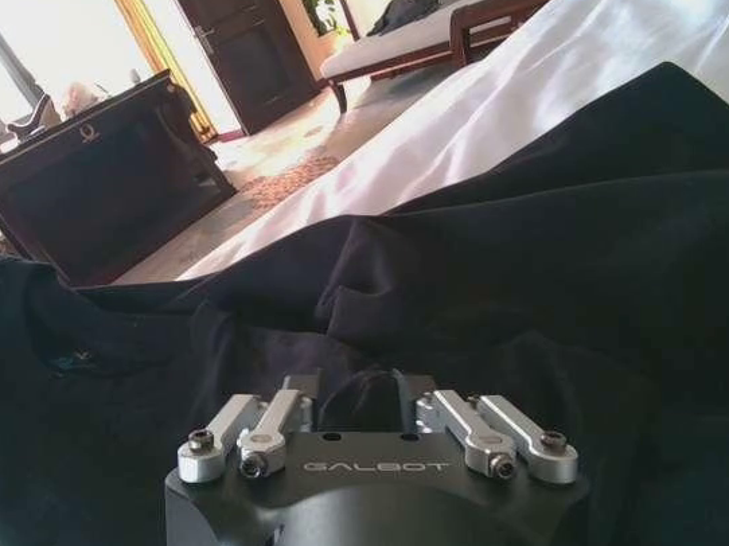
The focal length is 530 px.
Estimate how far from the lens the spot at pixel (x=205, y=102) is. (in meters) around 4.78 metres
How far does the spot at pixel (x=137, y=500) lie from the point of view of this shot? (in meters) around 0.26 metres
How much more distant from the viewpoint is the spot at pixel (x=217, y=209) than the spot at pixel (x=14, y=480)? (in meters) around 2.83 metres
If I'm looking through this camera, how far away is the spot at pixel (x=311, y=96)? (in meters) around 4.97 metres
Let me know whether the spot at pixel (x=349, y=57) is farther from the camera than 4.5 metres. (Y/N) N
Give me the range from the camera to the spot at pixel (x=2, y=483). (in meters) around 0.27 metres
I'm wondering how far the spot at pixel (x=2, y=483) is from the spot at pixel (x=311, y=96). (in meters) around 5.05 metres
